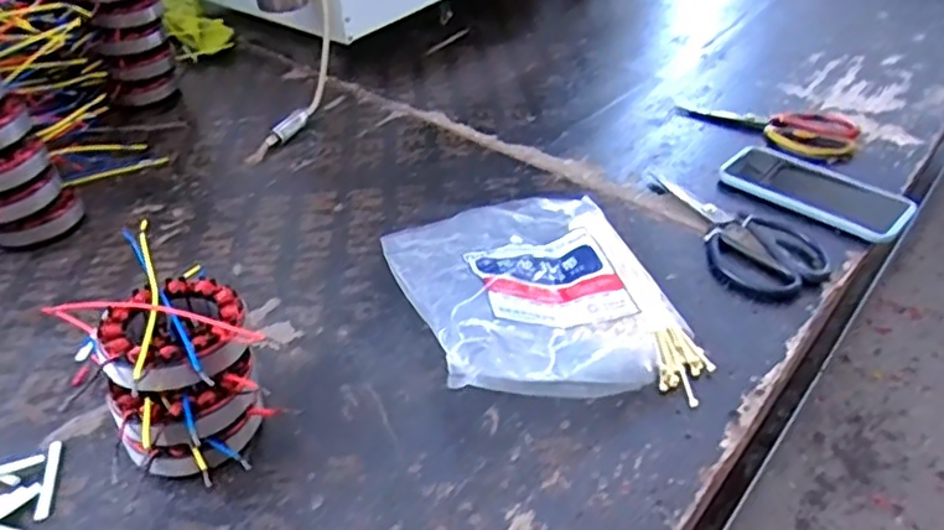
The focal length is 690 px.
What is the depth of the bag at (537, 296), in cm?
55.5
